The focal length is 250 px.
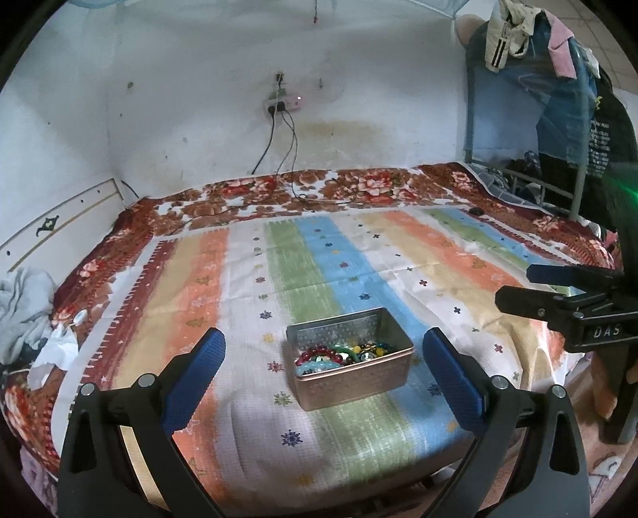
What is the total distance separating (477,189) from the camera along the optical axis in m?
1.151

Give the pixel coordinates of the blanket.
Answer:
[359,187]

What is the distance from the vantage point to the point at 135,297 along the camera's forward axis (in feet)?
1.487

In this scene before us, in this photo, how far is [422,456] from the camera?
206 millimetres

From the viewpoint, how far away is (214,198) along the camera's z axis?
1.035 meters

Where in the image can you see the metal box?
(351, 359)

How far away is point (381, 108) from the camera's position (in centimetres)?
112.4

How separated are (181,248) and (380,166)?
1.108 m

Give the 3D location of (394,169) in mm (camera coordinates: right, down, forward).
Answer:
(378, -495, 1197)

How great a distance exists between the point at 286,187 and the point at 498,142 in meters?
1.536

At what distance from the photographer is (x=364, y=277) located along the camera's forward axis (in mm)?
524

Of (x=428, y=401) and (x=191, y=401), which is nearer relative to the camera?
(x=191, y=401)

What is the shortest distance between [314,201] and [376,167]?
51.0 cm

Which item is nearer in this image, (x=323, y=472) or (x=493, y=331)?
(x=323, y=472)

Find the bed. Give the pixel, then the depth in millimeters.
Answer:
(239, 418), 235 millimeters

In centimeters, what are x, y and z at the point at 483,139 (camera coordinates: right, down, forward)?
(109.7, -84.9, 126.1)

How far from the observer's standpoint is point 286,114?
1.051m

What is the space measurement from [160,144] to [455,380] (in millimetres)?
1412

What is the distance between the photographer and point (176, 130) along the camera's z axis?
94.2 cm

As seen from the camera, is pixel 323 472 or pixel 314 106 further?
pixel 314 106
